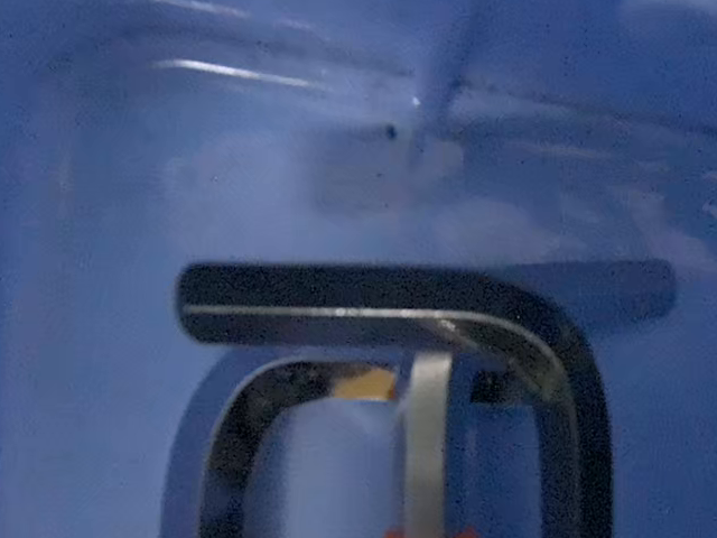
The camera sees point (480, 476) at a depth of 106 mm.
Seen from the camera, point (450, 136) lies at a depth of 110 mm.
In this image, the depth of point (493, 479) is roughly 106 mm.
